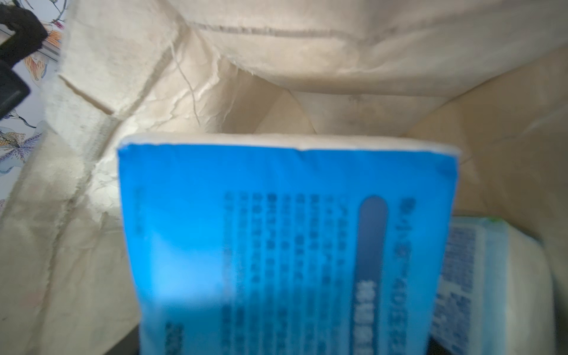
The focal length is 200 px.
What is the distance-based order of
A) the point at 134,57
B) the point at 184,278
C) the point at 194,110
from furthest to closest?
the point at 194,110 > the point at 134,57 > the point at 184,278

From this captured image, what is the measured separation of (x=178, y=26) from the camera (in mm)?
86

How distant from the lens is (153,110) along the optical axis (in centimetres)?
10.4

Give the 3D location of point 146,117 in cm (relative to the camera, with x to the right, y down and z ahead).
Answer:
(-6.9, -2.6, 10.5)

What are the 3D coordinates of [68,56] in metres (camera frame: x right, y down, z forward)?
(-0.086, -0.043, 0.082)

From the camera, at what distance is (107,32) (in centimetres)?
8.2

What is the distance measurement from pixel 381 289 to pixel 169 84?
116 millimetres

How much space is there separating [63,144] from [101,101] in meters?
0.044

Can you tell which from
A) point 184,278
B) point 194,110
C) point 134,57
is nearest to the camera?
point 184,278

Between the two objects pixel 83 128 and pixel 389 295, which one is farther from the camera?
pixel 83 128

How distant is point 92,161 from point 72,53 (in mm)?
55

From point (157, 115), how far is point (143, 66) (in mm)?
24

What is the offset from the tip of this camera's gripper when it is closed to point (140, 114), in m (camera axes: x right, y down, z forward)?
(-0.071, -0.077, 0.007)

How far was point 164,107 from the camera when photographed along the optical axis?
0.105 meters

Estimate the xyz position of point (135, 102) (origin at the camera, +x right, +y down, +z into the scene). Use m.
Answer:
(-0.069, -0.031, 0.096)

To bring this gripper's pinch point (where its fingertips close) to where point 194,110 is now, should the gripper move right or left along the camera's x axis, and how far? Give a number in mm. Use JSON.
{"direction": "left", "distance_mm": 48}

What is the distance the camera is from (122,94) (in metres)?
0.092

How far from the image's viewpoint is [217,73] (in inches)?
4.26

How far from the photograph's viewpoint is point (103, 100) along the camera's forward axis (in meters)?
0.091

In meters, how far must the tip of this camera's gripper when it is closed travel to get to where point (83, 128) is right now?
0.118

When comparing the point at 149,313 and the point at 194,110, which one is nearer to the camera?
the point at 149,313

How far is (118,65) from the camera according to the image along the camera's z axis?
8.7 cm

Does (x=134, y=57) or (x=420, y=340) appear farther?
(x=134, y=57)

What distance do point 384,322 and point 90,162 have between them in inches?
6.07

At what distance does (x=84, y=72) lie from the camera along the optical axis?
8.5cm

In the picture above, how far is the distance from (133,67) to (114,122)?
2.8cm
